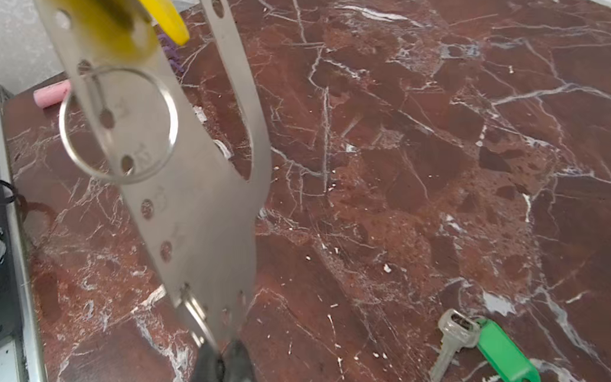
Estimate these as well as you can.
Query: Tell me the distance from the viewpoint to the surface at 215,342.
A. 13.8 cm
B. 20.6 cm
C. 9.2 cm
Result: C. 9.2 cm
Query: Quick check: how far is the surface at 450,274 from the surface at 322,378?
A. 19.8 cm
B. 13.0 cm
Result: B. 13.0 cm
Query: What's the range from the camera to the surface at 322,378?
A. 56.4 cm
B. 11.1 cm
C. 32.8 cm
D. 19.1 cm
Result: C. 32.8 cm
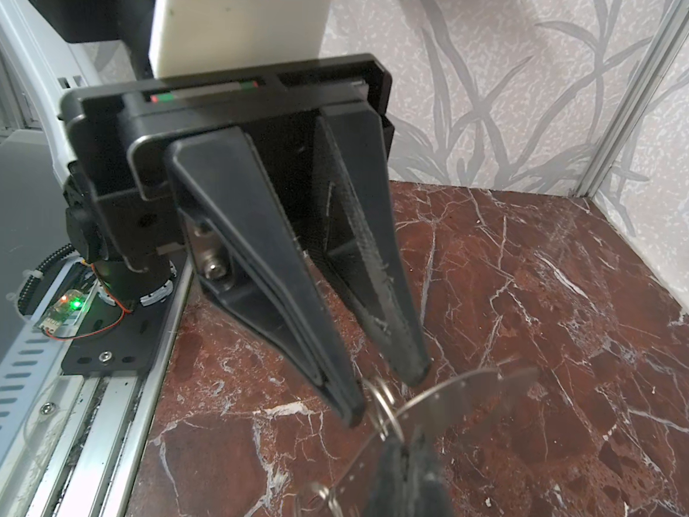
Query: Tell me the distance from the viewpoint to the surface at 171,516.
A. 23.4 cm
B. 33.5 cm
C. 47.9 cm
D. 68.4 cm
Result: B. 33.5 cm
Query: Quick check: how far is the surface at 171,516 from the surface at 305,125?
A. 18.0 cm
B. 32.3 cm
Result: B. 32.3 cm
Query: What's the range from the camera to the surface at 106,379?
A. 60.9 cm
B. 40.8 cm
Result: B. 40.8 cm
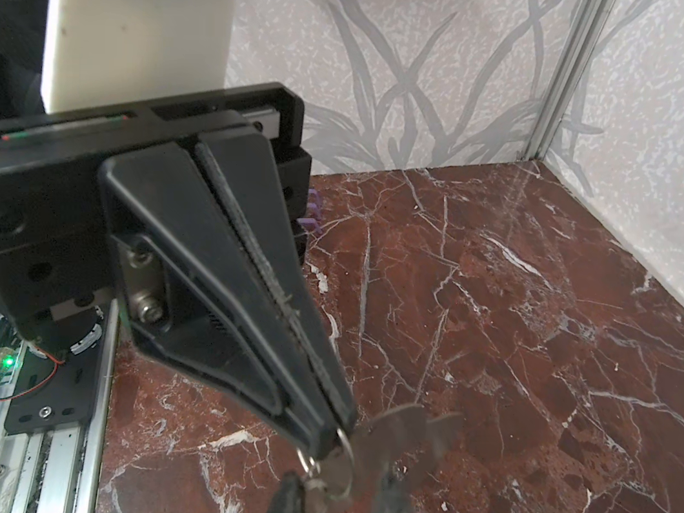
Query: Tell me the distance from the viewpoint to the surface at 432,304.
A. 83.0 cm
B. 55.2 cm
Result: B. 55.2 cm
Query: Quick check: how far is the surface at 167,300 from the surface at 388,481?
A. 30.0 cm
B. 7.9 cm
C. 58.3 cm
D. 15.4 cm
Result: B. 7.9 cm
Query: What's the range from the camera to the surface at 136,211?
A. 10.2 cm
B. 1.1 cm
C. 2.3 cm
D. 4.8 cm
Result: A. 10.2 cm
